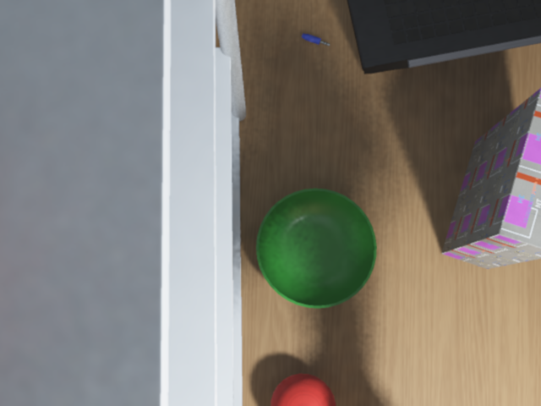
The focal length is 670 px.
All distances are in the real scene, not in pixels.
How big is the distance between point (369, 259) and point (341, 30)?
12.29 inches

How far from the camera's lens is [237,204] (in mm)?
858

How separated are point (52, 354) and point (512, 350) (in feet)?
2.46

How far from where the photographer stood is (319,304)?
821 millimetres

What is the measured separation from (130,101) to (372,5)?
2.453 ft

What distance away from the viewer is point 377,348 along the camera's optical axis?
33.25 inches

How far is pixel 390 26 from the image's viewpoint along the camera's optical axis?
0.90m

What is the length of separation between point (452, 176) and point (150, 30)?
0.71 m

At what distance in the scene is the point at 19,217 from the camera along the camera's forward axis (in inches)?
8.25

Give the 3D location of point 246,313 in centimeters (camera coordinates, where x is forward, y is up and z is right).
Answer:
(85.0, -13.9, -3.0)

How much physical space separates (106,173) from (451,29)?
77.6cm

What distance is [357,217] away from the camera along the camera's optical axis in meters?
0.84

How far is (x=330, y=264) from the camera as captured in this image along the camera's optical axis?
0.86m

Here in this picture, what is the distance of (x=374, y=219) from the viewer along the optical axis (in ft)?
2.85

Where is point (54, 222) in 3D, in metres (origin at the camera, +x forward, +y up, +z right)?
(0.209, -0.006, -0.068)

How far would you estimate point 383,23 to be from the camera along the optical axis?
900mm

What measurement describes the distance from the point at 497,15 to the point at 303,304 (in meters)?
0.46

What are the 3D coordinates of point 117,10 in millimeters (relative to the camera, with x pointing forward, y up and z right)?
(221, 63, -51)
